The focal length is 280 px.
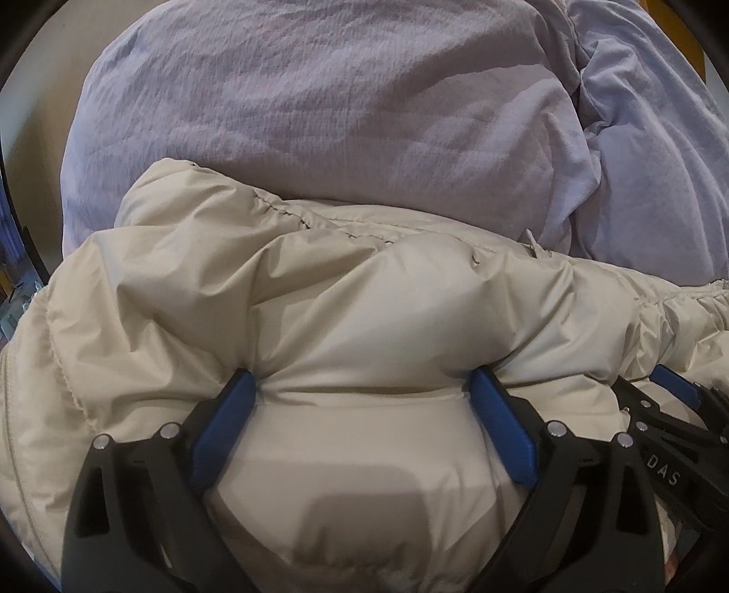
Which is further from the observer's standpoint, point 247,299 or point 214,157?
point 214,157

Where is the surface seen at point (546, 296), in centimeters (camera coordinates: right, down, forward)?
(7.2, -0.1, 9.4)

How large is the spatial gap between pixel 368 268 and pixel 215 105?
0.483 ft

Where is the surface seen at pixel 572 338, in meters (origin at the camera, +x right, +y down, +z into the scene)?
(0.086, 0.017, 0.090)

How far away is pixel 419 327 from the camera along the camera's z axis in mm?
90

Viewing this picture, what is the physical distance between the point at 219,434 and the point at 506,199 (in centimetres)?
19.9

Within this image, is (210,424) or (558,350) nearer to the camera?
(210,424)

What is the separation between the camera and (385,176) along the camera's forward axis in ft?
0.49

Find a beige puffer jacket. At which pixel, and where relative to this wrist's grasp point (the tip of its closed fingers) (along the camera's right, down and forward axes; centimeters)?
(328, 310), offset (-1.2, -3.0, -3.2)

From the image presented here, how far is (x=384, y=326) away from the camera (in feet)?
0.30

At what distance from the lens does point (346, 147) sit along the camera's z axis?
0.14 meters

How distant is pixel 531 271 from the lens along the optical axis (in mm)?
96

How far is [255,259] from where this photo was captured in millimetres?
97

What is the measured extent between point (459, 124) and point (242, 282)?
146 millimetres

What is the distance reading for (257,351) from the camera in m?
0.10

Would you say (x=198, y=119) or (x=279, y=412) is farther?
(x=198, y=119)

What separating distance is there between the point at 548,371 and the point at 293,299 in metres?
0.11

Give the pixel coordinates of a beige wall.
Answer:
(40, 73)

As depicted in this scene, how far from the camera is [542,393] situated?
9.4cm
